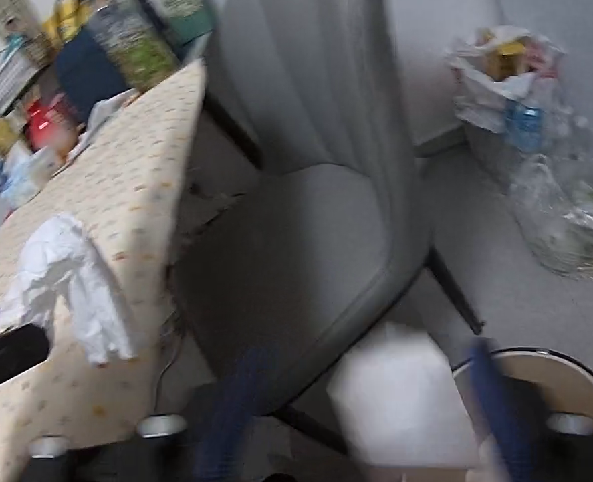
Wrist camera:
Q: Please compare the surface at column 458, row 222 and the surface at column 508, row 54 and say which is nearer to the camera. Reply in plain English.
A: It's the surface at column 508, row 54.
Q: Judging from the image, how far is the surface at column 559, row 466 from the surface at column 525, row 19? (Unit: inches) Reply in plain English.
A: Best guess: 44.1 inches.
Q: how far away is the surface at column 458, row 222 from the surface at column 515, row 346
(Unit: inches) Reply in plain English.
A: Just about 16.0 inches.
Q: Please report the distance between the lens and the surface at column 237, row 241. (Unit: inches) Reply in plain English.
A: Around 29.6 inches.
